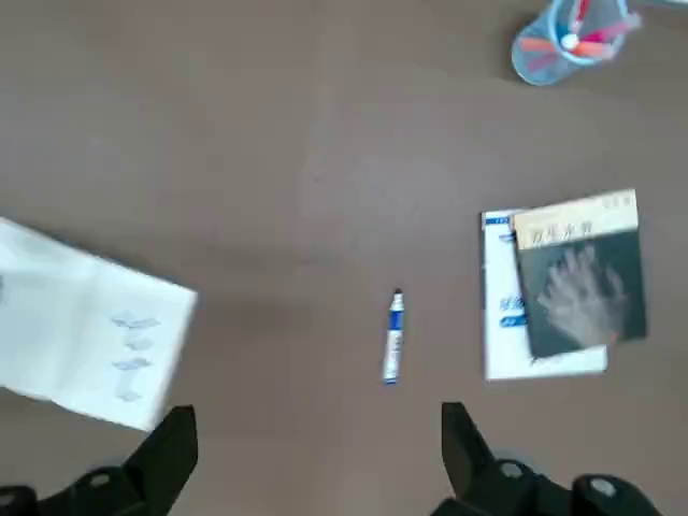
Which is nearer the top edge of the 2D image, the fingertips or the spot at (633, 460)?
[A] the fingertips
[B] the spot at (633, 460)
A
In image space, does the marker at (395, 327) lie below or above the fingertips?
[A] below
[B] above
B
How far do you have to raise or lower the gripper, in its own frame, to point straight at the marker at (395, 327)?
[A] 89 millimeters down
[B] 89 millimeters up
A
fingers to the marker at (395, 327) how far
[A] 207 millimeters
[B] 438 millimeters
B
